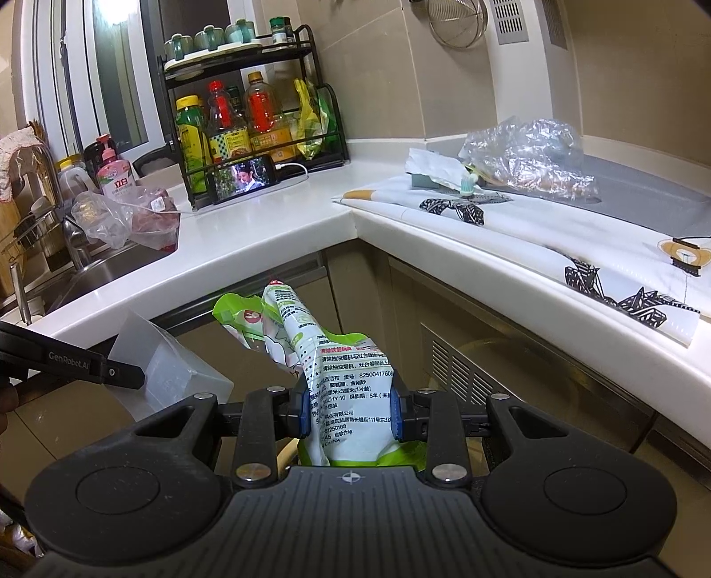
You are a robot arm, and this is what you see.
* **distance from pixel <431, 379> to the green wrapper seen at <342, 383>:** 0.357 m
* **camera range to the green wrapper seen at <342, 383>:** 0.117 m
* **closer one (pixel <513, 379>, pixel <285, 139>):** Pixel <513, 379>
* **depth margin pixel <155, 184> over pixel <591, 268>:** 0.611 m
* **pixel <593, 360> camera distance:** 0.172 m
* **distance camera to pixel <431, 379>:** 0.445 m
